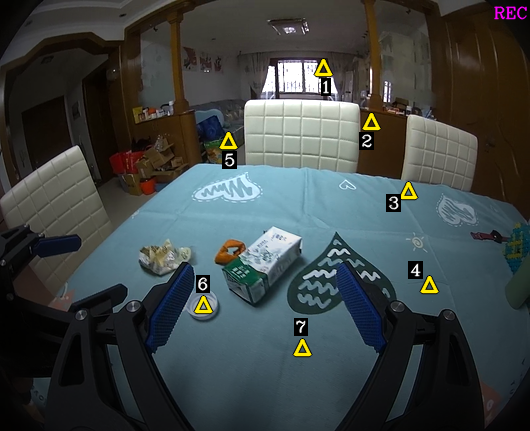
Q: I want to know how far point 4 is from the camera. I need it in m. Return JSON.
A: {"estimate_m": 0.216}
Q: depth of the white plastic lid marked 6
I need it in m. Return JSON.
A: {"estimate_m": 0.228}
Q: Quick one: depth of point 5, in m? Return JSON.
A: {"estimate_m": 2.654}
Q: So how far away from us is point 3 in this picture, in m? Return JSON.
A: {"estimate_m": 0.453}
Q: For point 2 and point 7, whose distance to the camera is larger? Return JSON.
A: {"estimate": "point 2"}
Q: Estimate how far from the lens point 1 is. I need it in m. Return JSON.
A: {"estimate_m": 4.331}
